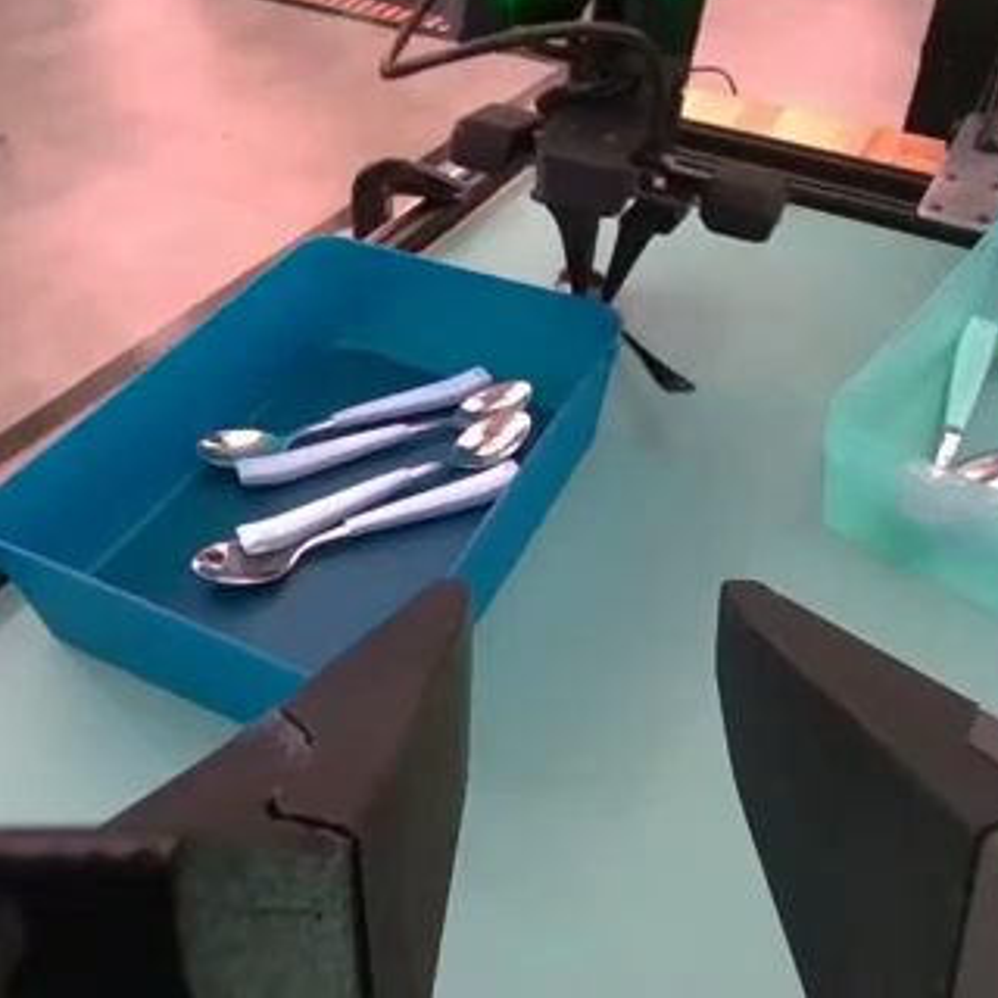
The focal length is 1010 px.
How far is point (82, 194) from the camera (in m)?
2.632
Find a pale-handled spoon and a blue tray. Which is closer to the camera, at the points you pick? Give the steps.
Pale-handled spoon: pixel (222, 562), depth ≈ 45.2 cm
Blue tray: pixel (360, 322), depth ≈ 58.2 cm
Compare the depths: 45.2 < 58.2
Closer to the camera: pale-handled spoon
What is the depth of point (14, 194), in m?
2.628
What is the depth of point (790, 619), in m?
0.094
